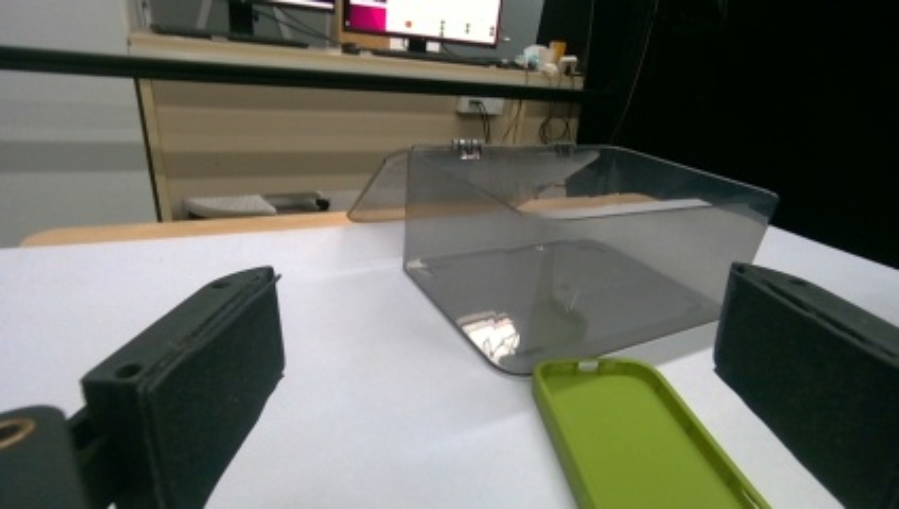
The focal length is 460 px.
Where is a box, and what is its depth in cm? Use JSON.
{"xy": [575, 242], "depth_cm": 23.7}
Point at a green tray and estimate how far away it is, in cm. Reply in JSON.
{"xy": [641, 457], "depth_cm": 21.7}
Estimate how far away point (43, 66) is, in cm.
81.2
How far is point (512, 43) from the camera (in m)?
2.40
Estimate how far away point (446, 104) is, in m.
1.55
